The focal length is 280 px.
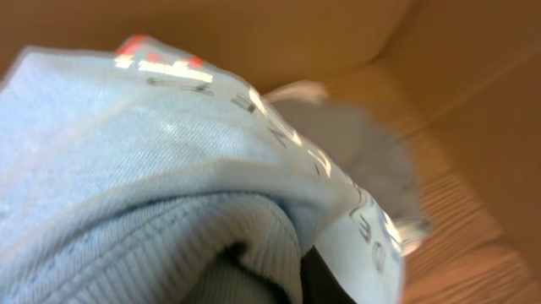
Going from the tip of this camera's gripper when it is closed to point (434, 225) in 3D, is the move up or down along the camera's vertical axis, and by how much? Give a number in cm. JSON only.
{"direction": "down", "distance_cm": 8.2}

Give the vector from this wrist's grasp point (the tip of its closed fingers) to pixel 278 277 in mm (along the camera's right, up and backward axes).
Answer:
(3, 6, 32)

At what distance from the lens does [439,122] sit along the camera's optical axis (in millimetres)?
472

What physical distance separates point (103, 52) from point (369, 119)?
32.1cm

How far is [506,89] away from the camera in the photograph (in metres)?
0.36

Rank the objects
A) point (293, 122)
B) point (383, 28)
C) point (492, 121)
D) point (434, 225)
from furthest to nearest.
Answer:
point (383, 28) > point (434, 225) > point (492, 121) > point (293, 122)

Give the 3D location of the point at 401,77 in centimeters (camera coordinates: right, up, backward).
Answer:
(25.0, 13.8, -51.2)

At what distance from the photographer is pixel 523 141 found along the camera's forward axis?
0.37 m

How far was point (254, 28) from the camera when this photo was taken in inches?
13.47

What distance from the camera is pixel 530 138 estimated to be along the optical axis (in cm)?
35.8

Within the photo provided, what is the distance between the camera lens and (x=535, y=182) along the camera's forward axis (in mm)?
372

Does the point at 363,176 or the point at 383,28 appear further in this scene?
the point at 383,28

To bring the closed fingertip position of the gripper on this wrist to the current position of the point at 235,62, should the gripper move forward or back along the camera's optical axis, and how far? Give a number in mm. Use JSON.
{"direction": "forward", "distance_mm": 288}

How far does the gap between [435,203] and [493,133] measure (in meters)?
0.13

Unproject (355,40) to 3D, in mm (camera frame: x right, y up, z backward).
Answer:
(150, 191, -470)

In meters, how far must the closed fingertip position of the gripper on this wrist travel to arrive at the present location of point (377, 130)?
0.31

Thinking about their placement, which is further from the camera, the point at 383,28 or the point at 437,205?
the point at 383,28

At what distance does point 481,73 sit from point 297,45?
26.5 cm

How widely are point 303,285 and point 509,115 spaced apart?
1.486ft

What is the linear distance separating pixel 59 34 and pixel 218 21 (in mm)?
151

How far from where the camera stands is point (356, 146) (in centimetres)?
35.0

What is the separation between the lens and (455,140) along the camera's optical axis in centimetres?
45.7

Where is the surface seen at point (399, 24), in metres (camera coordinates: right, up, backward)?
(0.229, 0.222, -0.475)

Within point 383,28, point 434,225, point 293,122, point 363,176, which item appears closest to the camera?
point 363,176

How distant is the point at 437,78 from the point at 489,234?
262 millimetres

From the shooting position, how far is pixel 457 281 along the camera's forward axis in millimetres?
394

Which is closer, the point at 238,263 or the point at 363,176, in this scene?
the point at 238,263
